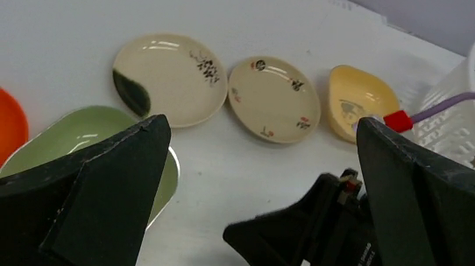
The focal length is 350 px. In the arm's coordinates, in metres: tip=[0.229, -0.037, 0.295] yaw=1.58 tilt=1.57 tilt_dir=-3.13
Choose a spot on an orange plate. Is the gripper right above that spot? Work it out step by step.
Orange plate: at (14, 129)
Where the gripper would land: (148, 257)
Offset right in the image ≈ -0.162 m
Offset up in the image ≈ 0.102 m
Image right, in the arm's axes = (cos(yaw), sin(yaw)) = (cos(1.58), sin(1.58)) = (-0.009, 1.000)
Image up, in the arm's axes = (-sin(yaw), cos(yaw)) = (-1.000, -0.009)
Move = offset right × image right + offset up × image up = -0.162 × (-0.009, 1.000) + 0.102 × (-1.000, -0.009) = (-0.101, -0.163) m
Goal = tip + move = (0.229, -0.037) + (-0.101, -0.163) = (0.128, -0.200) m
Distance to move = √((-0.101)² + (-0.163)²) = 0.192 m
Lined up (within 0.02 m)? 0.192 ≥ 0.02, so no
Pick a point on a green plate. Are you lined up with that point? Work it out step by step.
Green plate: at (94, 123)
Where the gripper would land: (148, 257)
Offset right in the image ≈ -0.092 m
Offset up in the image ≈ 0.126 m
Image right, in the arm's axes = (cos(yaw), sin(yaw)) = (cos(1.58), sin(1.58)) = (-0.009, 1.000)
Image up, in the arm's axes = (-sin(yaw), cos(yaw)) = (-1.000, -0.009)
Move = offset right × image right + offset up × image up = -0.092 × (-0.009, 1.000) + 0.126 × (-1.000, -0.009) = (-0.125, -0.093) m
Goal = tip + move = (0.229, -0.037) + (-0.125, -0.093) = (0.104, -0.130) m
Distance to move = √((-0.125)² + (-0.093)²) = 0.156 m
Lined up (within 0.02 m)? 0.156 ≥ 0.02, so no
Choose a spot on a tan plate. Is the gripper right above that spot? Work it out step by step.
Tan plate: at (273, 99)
Where the gripper would land: (148, 257)
Offset right in the image ≈ 0.132 m
Offset up in the image ≈ 0.236 m
Image right, in the arm's axes = (cos(yaw), sin(yaw)) = (cos(1.58), sin(1.58)) = (-0.009, 1.000)
Image up, in the arm's axes = (-sin(yaw), cos(yaw)) = (-1.000, -0.009)
Move = offset right × image right + offset up × image up = 0.132 × (-0.009, 1.000) + 0.236 × (-1.000, -0.009) = (-0.237, 0.130) m
Goal = tip + move = (0.229, -0.037) + (-0.237, 0.130) = (-0.008, 0.093) m
Distance to move = √((-0.237)² + 0.130²) = 0.270 m
Lined up (within 0.02 m)? 0.270 ≥ 0.02, so no
